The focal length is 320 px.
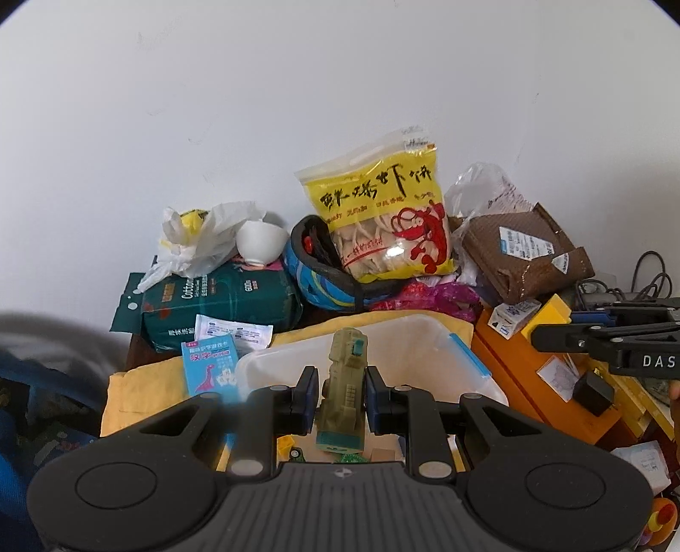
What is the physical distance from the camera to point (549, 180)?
70.4 cm

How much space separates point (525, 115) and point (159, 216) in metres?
0.897

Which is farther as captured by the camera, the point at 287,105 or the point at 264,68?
the point at 287,105

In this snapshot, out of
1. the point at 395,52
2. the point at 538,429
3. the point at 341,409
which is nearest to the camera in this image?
the point at 538,429

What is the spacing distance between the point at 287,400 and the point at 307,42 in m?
0.589

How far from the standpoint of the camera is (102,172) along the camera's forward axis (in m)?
0.464

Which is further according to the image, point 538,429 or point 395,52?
point 395,52

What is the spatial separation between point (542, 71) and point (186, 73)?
0.829 metres

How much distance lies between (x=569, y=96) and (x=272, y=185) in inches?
32.54

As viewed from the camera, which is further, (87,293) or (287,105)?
(87,293)

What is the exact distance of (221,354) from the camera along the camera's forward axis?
1.372 feet

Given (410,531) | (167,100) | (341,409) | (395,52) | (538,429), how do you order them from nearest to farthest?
(410,531) < (538,429) < (341,409) < (167,100) < (395,52)

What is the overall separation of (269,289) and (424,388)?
0.301m

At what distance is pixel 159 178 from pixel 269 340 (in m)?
0.377

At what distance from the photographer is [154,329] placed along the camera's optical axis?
46.7 centimetres

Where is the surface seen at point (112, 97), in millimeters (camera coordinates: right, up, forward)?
(-405, 333, 394)

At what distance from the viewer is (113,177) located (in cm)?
48.1

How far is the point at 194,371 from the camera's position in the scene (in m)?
0.387

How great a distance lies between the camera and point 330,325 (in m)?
0.524

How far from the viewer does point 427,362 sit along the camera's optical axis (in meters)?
0.436

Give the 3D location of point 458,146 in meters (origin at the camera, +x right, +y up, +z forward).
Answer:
(0.270, 0.303, 0.652)

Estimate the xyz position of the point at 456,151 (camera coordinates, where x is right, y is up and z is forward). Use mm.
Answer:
(264, 291, 657)

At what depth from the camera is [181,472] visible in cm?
5.1
